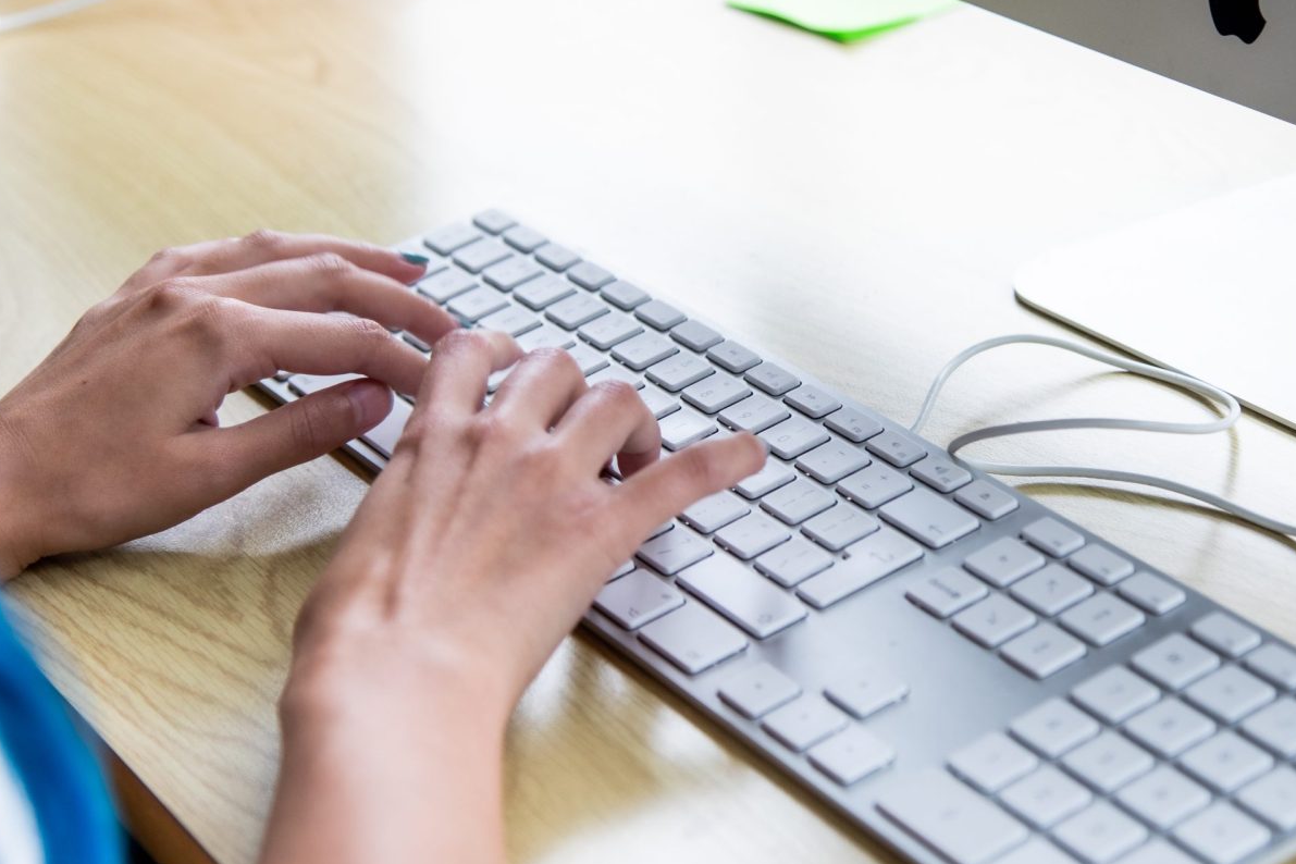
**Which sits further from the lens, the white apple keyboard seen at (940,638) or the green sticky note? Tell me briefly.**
It's the green sticky note.

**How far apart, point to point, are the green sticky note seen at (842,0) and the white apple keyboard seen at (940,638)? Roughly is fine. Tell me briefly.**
Best guess: 46 cm.

